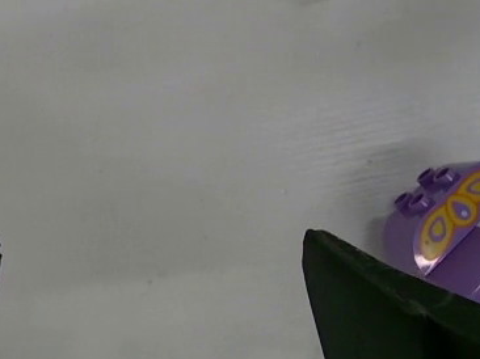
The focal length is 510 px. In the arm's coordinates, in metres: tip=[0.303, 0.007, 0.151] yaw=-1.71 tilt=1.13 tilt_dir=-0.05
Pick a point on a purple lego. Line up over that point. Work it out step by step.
Purple lego: pixel (434, 240)
Spot straight below the gripper: (206, 271)
Offset right in the picture ≈ 0.104 m
Offset up in the picture ≈ 0.007 m
Picture right, in the arm's axes = (cos(yaw), sin(yaw)) = (cos(-1.71), sin(-1.71)) = (-0.139, -0.990)
Picture up, in the arm's axes = (-sin(yaw), cos(yaw)) = (0.990, -0.139)
Move = offset right * picture right + offset up * picture up = 0.104 * (-0.139, -0.990) + 0.007 * (0.990, -0.139) = (-0.008, -0.104) m
Goal = tip + move = (0.303, 0.007) + (-0.008, -0.104) = (0.295, -0.097) m
Distance to move = sqrt((-0.008)^2 + (-0.104)^2) = 0.104 m
Lined up before the move (within 0.02 m)? 0.104 >= 0.02, so no
